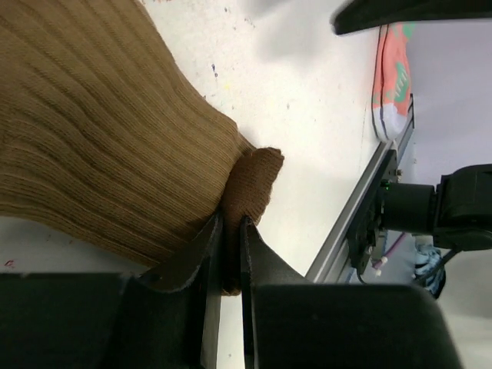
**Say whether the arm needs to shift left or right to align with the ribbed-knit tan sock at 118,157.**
left

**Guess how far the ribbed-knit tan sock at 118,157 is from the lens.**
approximately 4.1 inches

